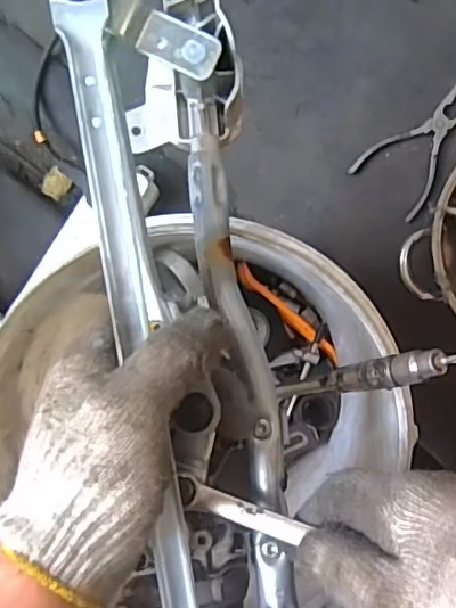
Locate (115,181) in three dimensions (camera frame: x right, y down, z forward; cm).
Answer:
(-5.1, -5.7, 30.3)

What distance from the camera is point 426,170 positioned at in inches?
24.28

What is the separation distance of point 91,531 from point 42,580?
0.026 metres

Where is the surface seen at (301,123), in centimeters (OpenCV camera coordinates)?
(7.5, -17.9, 63.3)

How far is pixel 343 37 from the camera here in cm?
61.1

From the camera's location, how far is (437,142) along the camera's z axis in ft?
2.000

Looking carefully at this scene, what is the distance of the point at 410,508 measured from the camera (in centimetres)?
25.0

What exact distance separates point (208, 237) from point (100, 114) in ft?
0.273

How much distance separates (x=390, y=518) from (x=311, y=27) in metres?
0.504

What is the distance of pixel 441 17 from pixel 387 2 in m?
0.056

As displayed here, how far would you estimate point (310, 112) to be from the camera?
2.060ft

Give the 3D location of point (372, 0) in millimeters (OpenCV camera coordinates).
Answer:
(140, -292, 610)

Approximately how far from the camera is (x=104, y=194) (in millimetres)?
298

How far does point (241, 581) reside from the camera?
1.122 feet

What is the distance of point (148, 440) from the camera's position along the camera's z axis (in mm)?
252

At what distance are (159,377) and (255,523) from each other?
0.098 m

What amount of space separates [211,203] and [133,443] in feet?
0.491

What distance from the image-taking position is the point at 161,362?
0.262m
